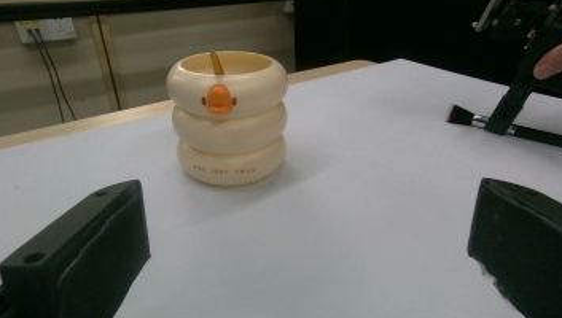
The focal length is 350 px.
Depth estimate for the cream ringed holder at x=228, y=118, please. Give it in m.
0.271
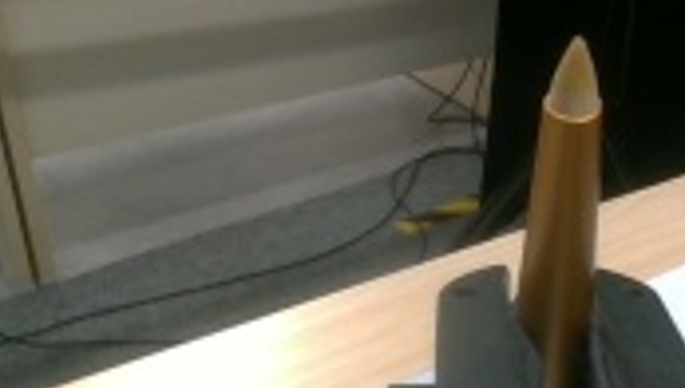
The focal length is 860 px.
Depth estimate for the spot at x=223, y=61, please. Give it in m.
1.597
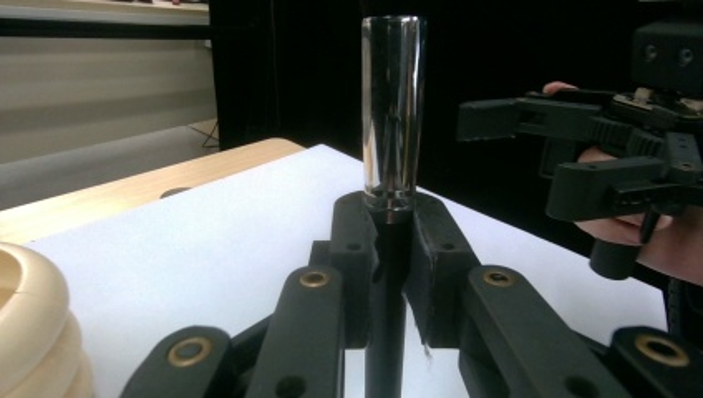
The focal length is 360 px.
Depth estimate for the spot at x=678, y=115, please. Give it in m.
0.170
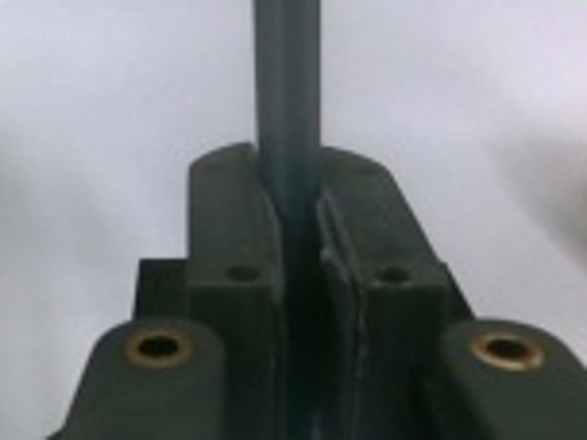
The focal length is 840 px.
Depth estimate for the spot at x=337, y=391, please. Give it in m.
0.082
